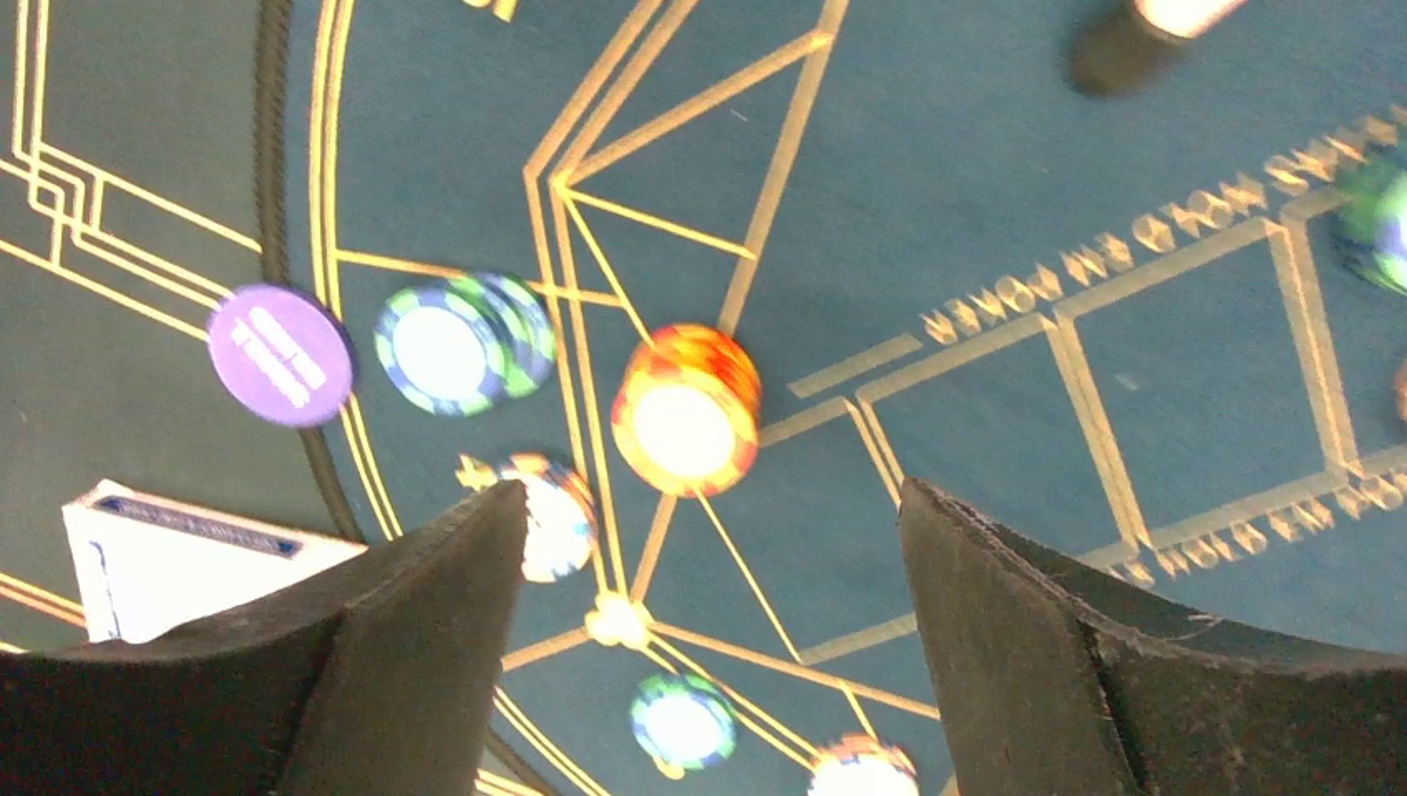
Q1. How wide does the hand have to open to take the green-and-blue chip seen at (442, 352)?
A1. 0.041 meters

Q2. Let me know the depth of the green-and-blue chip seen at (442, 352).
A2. 0.220 meters

